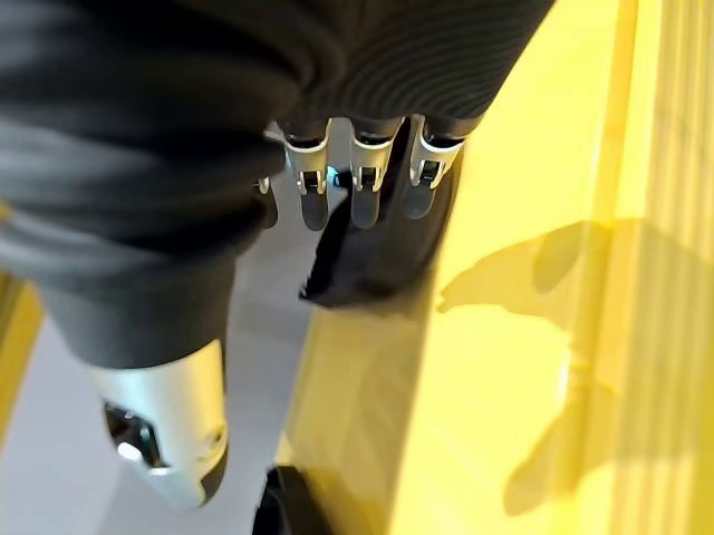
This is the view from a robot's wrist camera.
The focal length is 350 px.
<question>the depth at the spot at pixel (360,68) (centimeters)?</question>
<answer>7.0 cm</answer>
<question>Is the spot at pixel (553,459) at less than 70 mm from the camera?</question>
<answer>Nope</answer>
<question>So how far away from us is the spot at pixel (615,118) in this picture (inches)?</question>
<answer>5.9 in</answer>
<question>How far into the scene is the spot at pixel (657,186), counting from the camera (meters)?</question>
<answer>0.133 m</answer>
